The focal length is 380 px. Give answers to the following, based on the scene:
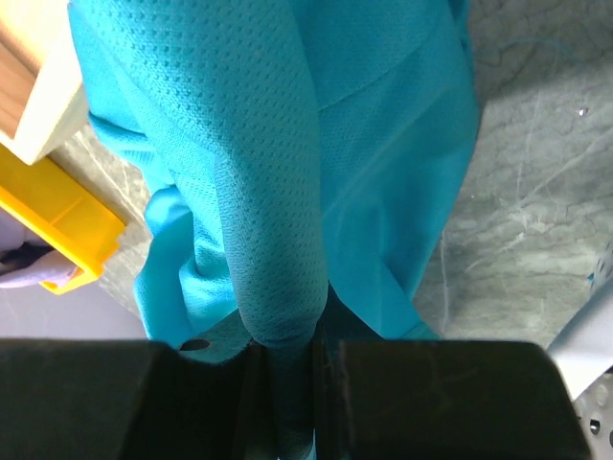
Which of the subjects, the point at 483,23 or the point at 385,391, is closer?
the point at 385,391

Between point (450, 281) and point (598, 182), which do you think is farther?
point (450, 281)

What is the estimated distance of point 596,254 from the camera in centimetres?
17.3

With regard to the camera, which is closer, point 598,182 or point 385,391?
point 385,391

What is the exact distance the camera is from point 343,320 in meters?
0.089

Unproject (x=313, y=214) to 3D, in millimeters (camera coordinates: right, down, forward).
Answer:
(0, -3, 72)

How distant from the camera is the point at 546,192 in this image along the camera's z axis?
16.2cm

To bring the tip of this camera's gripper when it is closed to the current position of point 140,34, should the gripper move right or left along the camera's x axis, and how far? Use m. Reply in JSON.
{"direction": "left", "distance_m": 0.020}

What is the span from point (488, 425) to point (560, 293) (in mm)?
208

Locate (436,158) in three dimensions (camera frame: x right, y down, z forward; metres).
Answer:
(0.049, -0.028, 0.149)

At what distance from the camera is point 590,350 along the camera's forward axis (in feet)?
0.294

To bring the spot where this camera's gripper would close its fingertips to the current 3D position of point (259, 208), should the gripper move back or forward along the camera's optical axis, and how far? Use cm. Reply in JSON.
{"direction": "back", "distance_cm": 8.3}

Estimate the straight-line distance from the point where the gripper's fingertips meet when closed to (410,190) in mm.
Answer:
58

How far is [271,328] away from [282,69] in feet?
0.157

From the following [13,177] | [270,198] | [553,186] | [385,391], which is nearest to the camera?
[385,391]

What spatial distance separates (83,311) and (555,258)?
0.741 metres

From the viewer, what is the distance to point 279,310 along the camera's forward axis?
0.241ft

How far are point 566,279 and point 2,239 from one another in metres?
0.428

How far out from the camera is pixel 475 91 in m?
0.144

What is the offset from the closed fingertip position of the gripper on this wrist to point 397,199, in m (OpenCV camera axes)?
(0.041, -0.030, 0.009)

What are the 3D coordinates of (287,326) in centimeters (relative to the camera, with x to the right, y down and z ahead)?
(-0.5, 2.0, 7.5)

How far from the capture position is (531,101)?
0.455 feet

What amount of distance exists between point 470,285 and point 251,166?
199 millimetres

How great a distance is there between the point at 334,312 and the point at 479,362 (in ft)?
0.208

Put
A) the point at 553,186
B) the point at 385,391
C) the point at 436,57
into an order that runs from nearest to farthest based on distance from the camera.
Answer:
the point at 385,391, the point at 436,57, the point at 553,186

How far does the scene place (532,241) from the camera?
184 mm

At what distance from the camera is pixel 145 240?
40.0cm
